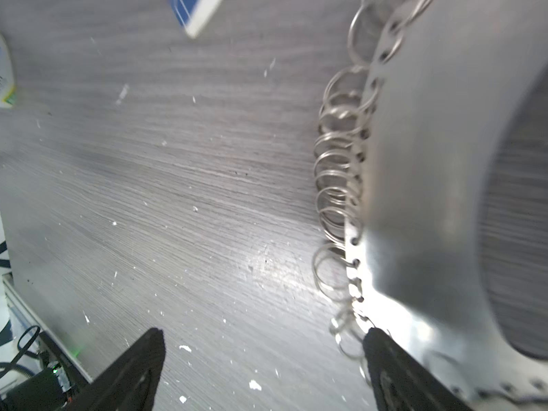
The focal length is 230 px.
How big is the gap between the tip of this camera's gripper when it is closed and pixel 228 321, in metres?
0.091

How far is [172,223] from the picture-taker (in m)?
0.185

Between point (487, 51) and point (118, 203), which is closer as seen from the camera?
point (487, 51)

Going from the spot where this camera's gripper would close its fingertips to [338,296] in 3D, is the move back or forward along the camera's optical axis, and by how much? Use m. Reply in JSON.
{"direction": "forward", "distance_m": 0.035}

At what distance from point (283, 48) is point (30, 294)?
604 millimetres

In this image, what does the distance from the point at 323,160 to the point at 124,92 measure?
0.175 meters

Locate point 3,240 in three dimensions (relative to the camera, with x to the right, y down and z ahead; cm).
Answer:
(-59.3, 7.0, 47.9)

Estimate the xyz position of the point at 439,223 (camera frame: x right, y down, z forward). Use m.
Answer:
(0.071, 0.007, 0.102)

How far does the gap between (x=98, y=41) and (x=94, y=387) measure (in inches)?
9.49

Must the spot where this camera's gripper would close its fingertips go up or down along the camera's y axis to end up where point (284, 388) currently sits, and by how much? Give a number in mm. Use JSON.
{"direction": "down", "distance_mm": 67}

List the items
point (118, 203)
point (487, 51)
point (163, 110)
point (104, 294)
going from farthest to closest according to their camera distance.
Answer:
point (104, 294) > point (118, 203) > point (163, 110) > point (487, 51)

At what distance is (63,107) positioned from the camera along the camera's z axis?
0.777 ft

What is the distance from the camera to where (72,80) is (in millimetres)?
220

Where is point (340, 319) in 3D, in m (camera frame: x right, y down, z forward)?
(0.037, 0.060, 0.130)

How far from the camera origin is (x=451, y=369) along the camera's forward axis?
0.355 ft

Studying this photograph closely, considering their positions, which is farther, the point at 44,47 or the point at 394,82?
the point at 44,47

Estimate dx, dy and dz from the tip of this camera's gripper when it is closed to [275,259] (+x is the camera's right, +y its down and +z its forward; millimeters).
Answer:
(5, -20, 51)

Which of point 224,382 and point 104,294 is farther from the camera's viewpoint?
point 104,294

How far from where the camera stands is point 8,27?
10.53 inches

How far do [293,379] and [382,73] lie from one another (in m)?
0.173

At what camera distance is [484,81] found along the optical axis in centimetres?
8.8

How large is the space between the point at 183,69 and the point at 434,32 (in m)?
0.139

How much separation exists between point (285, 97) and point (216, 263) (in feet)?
0.380

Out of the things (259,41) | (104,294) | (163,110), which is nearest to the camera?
(259,41)

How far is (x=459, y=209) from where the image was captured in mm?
98

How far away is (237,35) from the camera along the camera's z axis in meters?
0.131

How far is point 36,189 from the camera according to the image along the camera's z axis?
12.40 inches
